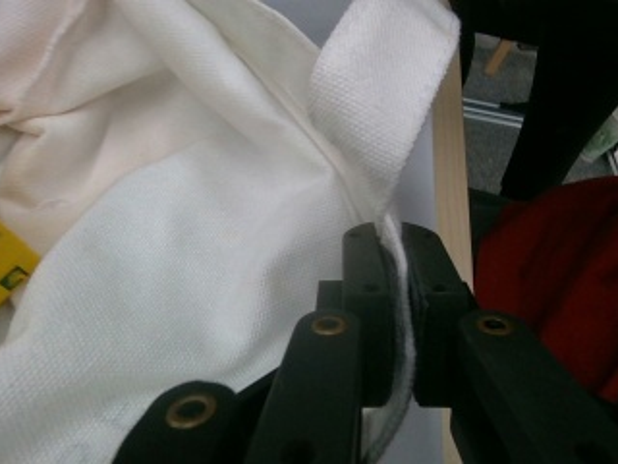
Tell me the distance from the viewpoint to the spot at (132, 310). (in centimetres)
12.2 centimetres.
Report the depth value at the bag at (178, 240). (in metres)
0.142 metres.
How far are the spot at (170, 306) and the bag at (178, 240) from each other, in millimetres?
23 millimetres.
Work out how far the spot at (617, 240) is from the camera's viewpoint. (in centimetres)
22.8 centimetres.
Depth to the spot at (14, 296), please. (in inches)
5.6 inches.
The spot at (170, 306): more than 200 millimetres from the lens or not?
No.
